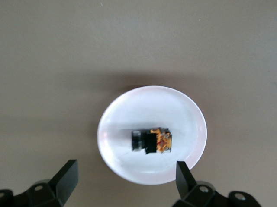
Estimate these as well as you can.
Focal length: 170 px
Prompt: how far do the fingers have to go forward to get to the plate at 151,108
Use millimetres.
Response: 129

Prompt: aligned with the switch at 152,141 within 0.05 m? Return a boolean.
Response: True

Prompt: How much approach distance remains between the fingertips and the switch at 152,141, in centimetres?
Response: 10.9

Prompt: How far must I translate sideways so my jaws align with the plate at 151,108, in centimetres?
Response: 3.3 right

